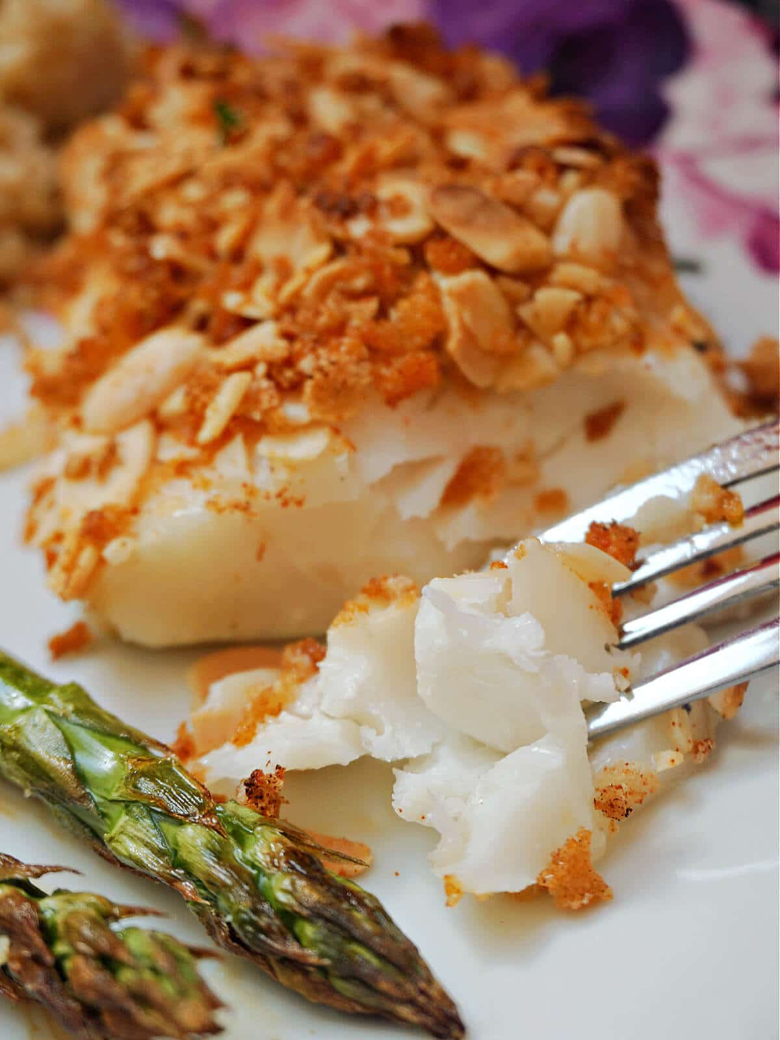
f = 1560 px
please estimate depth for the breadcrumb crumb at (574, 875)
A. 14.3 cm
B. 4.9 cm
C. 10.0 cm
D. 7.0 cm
A
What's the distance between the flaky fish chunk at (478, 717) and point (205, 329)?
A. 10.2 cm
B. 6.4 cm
B
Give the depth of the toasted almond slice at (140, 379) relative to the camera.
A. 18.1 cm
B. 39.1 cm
A
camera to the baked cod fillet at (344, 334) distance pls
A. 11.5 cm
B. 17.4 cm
B
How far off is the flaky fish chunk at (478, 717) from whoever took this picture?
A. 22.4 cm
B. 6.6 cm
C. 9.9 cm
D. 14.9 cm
D
